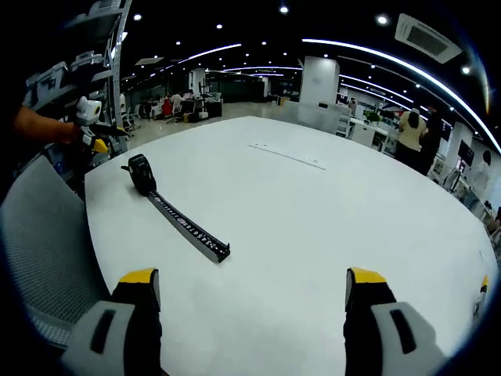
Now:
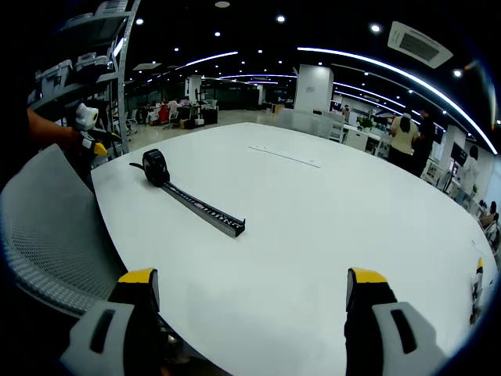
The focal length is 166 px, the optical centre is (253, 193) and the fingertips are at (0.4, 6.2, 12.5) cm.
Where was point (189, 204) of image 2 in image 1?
[173, 218]
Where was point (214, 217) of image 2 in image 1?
[196, 237]
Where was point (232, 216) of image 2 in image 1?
[215, 238]
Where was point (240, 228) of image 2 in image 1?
[224, 254]
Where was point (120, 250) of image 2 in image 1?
[104, 272]
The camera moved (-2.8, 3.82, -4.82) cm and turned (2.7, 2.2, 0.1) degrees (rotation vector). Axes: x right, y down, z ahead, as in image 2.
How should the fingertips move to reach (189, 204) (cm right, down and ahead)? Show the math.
Same point in image 1: (173, 218)
Lens distortion: too large to triangulate
Depth by eye ≈ 31.2 cm
Right of the camera ≈ -12.6 cm
Down from the camera ≈ 2.0 cm
Offset = (right, down, depth) − fingertips = (-12.6, 2.0, 31.2) − (0.4, 6.2, 12.5) = (-13.0, -4.2, 18.7) cm
Is that point where the fingertips would close? no
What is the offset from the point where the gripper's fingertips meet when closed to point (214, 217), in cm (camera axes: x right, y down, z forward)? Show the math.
Same point in image 1: (196, 237)
Lens distortion: too large to triangulate
Depth by eye ≈ 27.9 cm
Right of the camera ≈ -6.8 cm
Down from the camera ≈ 4.1 cm
Offset = (right, down, depth) − fingertips = (-6.8, 4.1, 27.9) − (0.4, 6.2, 12.5) = (-7.2, -2.1, 15.4) cm
Is that point where the fingertips would close? no
